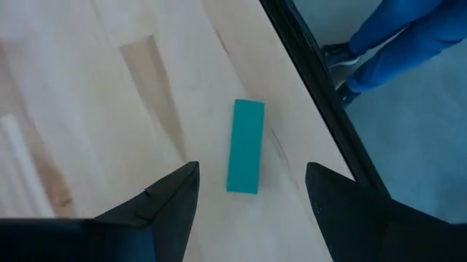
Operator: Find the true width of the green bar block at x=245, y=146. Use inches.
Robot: Just about 1.0in.
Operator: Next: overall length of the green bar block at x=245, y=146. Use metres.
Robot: That's around 0.074m.
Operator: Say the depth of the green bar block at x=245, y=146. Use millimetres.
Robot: Estimated at 187mm.
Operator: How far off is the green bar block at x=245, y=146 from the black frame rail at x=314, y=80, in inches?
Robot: Somewhere around 3.5in.
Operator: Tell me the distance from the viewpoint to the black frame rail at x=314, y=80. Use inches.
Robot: The depth is 8.4in.
